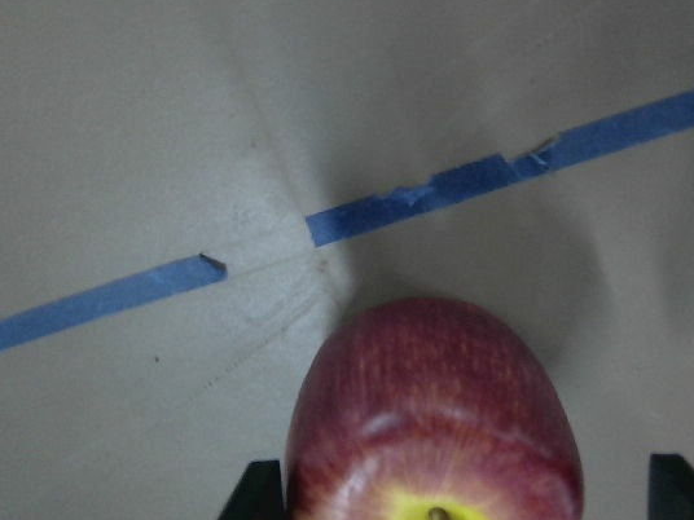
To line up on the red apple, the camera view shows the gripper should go up.
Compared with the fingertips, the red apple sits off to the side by 0.8 centimeters to the left.
